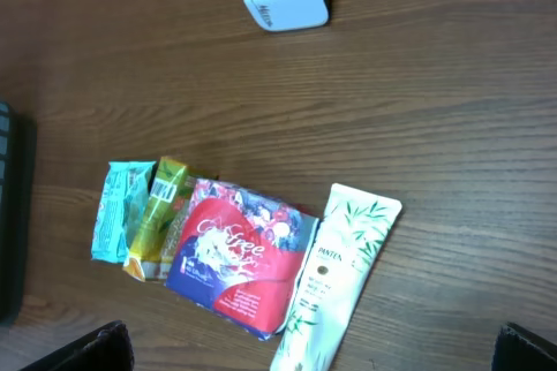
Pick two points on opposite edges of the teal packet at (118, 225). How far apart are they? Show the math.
True span ≈ 12.7 cm
Opposite edges: (110, 261), (133, 161)
Span in pixels = sqrt((133 - 110)^2 + (261 - 161)^2) = 103 px
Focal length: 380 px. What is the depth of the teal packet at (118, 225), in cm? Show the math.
Distance = focal length * true span / span in pixels = 380 * 12.7 / 103 = 46.9 cm
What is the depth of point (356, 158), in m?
0.379
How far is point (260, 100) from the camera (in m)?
0.438
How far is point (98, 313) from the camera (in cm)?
48.1
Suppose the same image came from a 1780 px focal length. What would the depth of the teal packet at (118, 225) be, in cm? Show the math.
Distance = focal length * true span / span in pixels = 1780 * 12.7 / 103 = 219.5 cm
